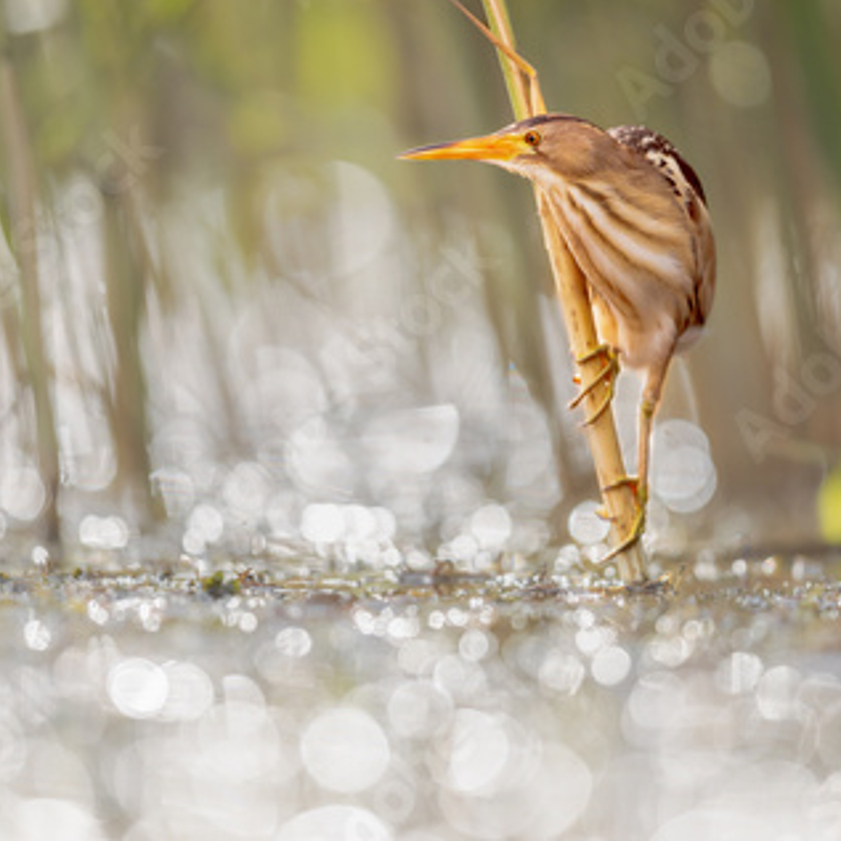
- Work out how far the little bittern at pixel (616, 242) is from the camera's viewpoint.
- 1.30 metres
